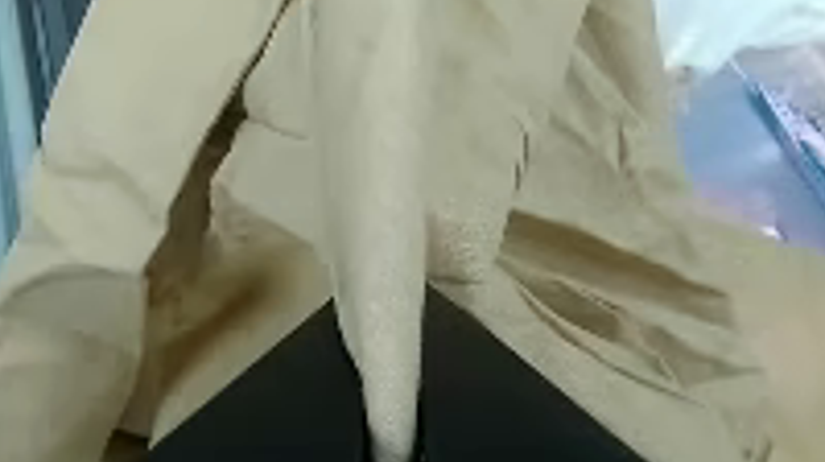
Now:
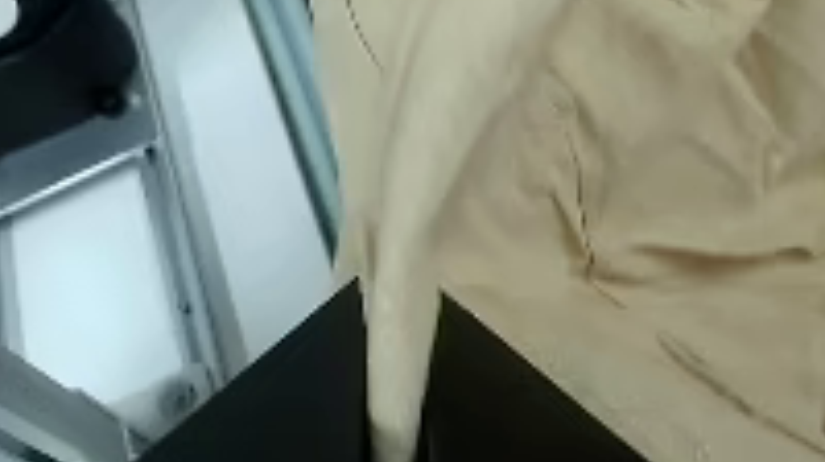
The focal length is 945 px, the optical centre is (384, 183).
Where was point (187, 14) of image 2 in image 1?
out of view
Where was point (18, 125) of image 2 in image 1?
out of view
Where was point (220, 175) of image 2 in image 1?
out of view
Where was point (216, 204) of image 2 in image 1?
out of view
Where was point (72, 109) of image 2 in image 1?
out of view
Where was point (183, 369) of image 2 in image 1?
out of view
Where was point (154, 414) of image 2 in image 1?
out of view
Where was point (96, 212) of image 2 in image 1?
out of view
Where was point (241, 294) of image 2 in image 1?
out of view
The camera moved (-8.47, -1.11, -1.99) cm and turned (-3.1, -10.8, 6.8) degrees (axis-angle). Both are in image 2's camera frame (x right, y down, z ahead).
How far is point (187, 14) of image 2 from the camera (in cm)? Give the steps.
Same point in image 1: out of view, so can't triangulate
Estimated depth ~ 71.1 cm
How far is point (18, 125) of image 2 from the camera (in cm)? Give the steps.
Same point in image 1: out of view, so can't triangulate
Estimated depth ~ 65.5 cm
